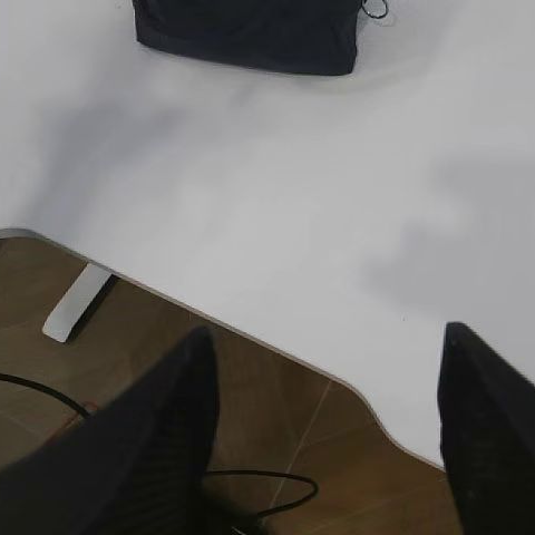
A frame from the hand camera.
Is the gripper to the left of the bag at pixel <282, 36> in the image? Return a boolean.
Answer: false
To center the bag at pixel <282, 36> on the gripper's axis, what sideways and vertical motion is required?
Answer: Move the gripper 0.031 meters left and 0.041 meters up.
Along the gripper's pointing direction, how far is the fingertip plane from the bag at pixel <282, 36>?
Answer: Estimated 0.438 meters.
